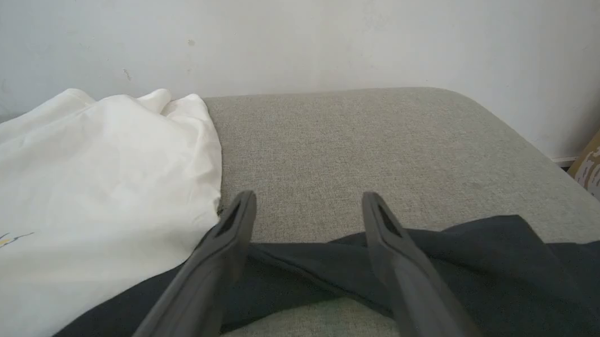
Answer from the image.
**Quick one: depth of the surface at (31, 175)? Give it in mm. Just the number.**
241

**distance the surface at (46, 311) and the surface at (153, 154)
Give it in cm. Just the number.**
13.5

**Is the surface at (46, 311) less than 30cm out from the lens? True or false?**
true

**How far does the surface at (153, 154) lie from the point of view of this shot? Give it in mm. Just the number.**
252

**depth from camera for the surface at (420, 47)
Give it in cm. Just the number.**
48.3

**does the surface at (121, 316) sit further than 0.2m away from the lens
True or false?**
false

